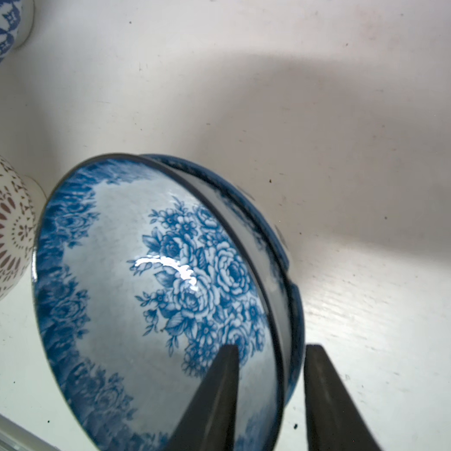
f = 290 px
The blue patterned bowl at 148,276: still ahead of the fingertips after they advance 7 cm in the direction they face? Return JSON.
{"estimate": false}
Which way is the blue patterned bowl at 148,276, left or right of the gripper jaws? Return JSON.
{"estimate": "left"}
